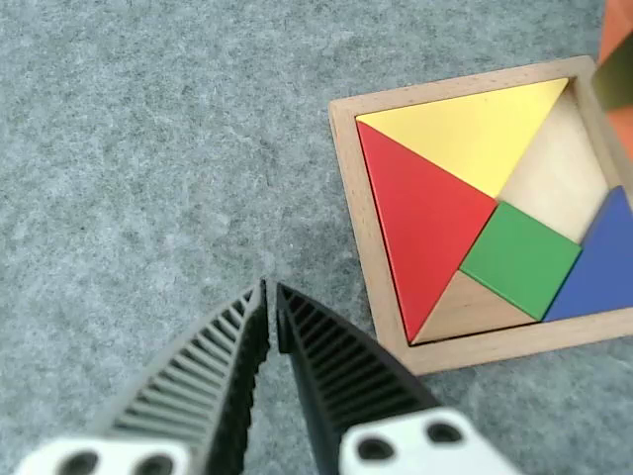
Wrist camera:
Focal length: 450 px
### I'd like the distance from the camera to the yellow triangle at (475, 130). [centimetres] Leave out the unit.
17.8

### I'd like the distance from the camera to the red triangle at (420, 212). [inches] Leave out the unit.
6.7

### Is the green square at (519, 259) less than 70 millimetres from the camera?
no

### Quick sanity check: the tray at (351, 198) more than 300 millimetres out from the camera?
no

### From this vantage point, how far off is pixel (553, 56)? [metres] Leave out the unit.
0.188

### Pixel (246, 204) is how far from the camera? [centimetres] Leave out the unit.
17.6

